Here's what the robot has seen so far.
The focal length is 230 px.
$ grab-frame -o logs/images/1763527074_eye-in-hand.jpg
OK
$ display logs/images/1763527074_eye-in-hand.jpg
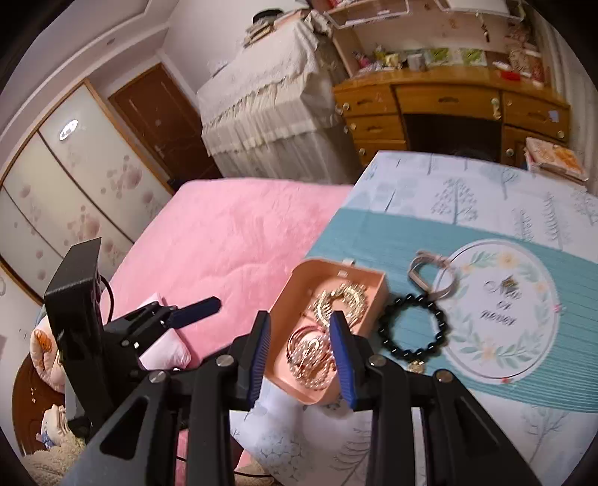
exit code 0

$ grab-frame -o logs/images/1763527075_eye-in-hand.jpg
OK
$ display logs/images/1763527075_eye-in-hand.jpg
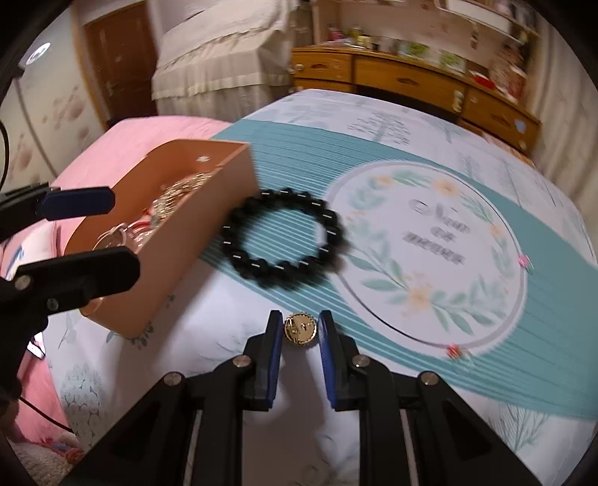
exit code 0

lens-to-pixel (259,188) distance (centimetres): 19.9
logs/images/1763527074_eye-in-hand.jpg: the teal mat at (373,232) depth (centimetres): 36.8
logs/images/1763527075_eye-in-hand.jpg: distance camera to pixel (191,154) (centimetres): 20.6
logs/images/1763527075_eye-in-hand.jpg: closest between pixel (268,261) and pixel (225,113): pixel (268,261)
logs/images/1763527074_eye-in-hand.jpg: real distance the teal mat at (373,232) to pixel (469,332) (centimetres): 22.2
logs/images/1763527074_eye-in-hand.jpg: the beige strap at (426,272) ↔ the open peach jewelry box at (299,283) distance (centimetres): 18.7
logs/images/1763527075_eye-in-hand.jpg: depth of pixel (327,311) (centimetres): 11.8
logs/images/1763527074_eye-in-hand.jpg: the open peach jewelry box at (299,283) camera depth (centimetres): 34.1
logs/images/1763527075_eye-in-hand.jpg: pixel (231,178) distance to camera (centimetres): 16.2
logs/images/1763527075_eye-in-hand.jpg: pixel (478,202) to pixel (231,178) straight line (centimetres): 24.1
